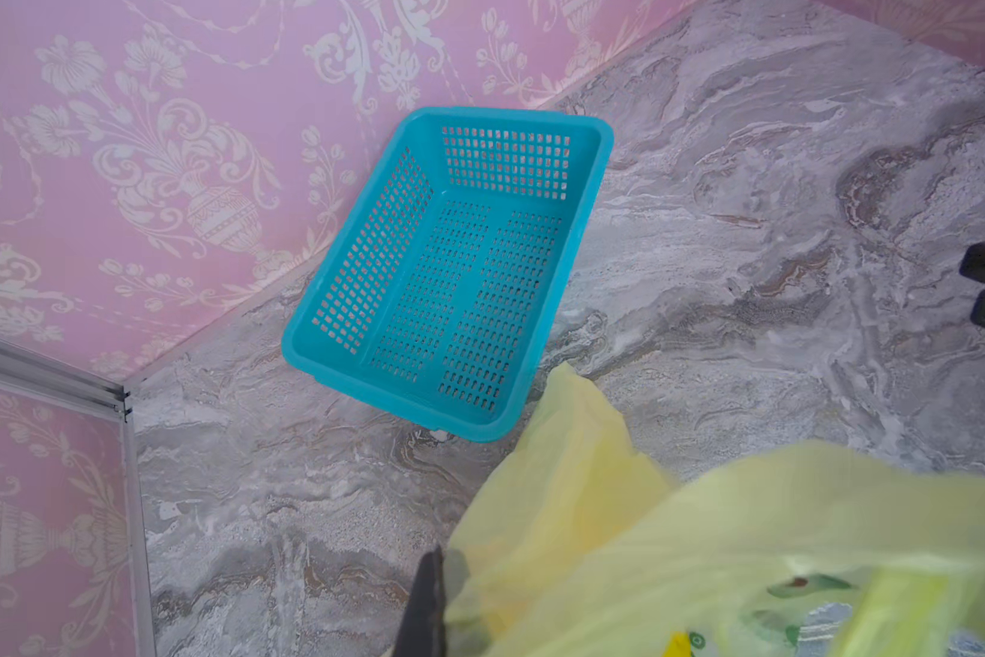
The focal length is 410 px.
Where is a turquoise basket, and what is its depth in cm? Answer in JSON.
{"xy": [419, 326], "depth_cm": 51.5}
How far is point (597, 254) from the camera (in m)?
0.49
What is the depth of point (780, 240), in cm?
43.9
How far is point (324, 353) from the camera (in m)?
0.47
